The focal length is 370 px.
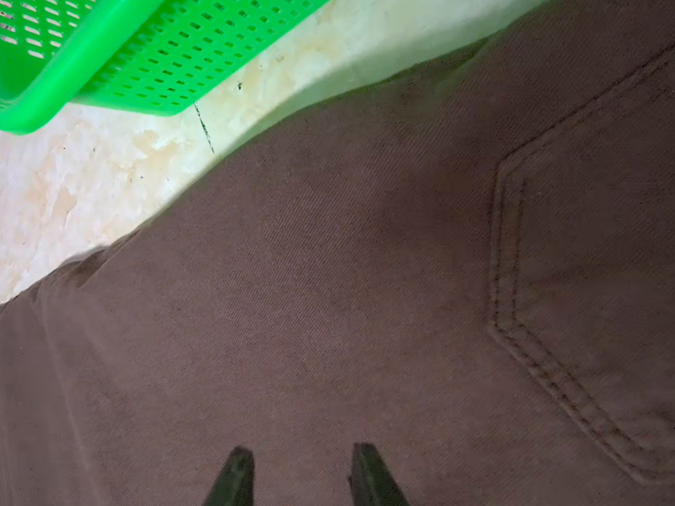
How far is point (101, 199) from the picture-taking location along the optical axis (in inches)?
11.12

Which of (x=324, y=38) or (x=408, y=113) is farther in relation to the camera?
(x=324, y=38)

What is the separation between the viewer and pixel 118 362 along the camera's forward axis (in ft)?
0.746

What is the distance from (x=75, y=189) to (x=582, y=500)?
374 mm

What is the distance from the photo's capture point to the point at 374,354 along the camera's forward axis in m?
0.162

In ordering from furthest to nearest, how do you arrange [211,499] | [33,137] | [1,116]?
[33,137] > [1,116] > [211,499]

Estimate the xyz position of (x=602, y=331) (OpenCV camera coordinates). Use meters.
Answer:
(0.085, 0.024, 0.130)

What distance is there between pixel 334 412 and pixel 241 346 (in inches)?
2.27

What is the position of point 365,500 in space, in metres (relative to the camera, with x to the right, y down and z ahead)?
(0.006, 0.049, 0.077)

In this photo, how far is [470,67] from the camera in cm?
14.7

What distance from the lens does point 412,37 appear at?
0.187m

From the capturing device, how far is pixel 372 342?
16.2cm

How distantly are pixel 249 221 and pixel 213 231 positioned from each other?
26 mm

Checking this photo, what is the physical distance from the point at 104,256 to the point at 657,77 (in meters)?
0.298

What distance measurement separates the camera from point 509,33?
0.479 feet

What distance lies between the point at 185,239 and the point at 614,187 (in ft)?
0.620

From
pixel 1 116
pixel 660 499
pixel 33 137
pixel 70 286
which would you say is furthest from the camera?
pixel 33 137

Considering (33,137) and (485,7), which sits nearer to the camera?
(485,7)

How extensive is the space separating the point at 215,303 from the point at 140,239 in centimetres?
6.4

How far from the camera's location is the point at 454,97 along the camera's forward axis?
146 millimetres

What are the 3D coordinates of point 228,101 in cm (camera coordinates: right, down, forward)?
(-6.9, -8.9, 23.1)

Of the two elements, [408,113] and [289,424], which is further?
[289,424]

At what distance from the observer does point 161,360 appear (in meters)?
0.213
